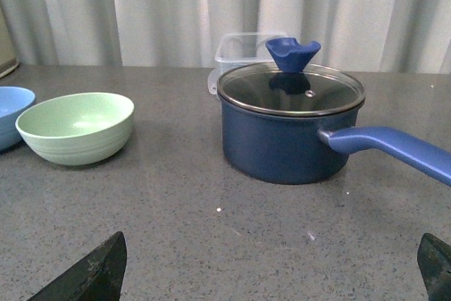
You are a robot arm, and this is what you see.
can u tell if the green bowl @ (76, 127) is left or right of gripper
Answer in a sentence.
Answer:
The lateral correction needed for the green bowl @ (76, 127) is to the left.
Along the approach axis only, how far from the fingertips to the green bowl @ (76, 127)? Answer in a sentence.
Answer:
To be level with the green bowl @ (76, 127), the gripper must still advance 36.0 cm.
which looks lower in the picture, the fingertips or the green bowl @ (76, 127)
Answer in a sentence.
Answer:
In the picture, the fingertips appear lower than the green bowl @ (76, 127).
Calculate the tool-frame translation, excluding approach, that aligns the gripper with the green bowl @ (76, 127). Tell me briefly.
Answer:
The gripper should go 22.4 cm left and 12.8 cm down.
